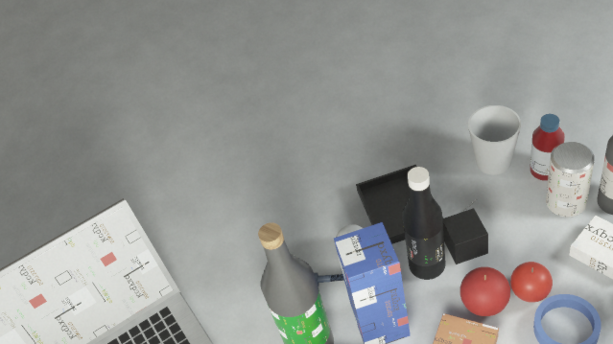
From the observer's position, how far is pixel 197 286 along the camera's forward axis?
1313 millimetres

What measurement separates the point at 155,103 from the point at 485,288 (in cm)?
83.0

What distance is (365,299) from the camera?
1.071 metres

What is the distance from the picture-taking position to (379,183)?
1378 mm

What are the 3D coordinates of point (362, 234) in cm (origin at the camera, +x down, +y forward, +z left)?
(8.6, 106.4, -7.7)

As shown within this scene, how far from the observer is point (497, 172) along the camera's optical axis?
1345mm

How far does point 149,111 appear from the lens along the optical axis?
1618 mm

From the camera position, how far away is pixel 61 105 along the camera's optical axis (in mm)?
1679

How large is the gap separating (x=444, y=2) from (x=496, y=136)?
439 mm

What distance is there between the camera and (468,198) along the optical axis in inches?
52.35

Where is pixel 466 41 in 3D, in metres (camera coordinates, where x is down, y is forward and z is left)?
(-0.269, 1.587, -0.330)

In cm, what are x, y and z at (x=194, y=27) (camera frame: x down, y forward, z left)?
(-33.1, 177.7, 25.7)

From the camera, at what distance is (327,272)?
50.53 inches

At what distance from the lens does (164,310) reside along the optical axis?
127.6 cm
